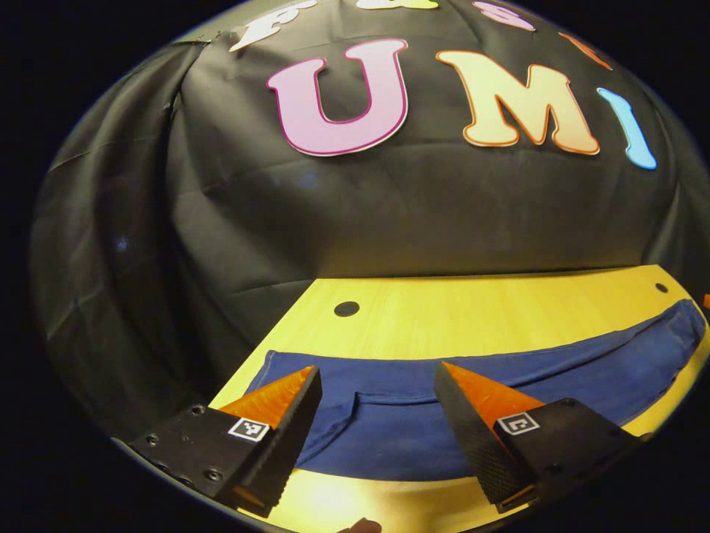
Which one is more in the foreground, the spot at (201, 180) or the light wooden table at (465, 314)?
the light wooden table at (465, 314)
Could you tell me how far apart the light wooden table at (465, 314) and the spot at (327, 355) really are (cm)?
about 28.0 cm
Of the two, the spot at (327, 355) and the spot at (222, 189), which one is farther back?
the spot at (222, 189)
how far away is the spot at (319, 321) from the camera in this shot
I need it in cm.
about 50.8 cm
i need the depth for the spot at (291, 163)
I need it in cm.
about 50.6 cm
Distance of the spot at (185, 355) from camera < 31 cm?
nope
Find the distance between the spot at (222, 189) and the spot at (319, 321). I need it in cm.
about 50.0 cm
